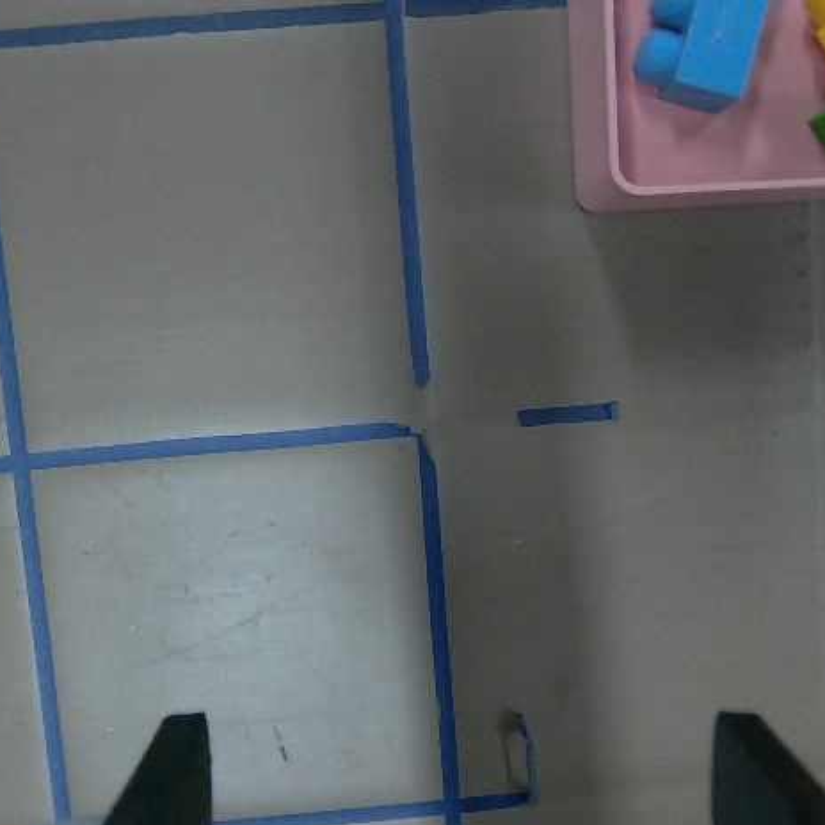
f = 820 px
the blue block at pixel (701, 45) left/right of gripper: Right.
approach-axis distance from fingertips to the blue block at pixel (701, 45): 310 millimeters.
the blue block at pixel (701, 45) vertical misalignment, end effector frame: Up 230 millimeters.
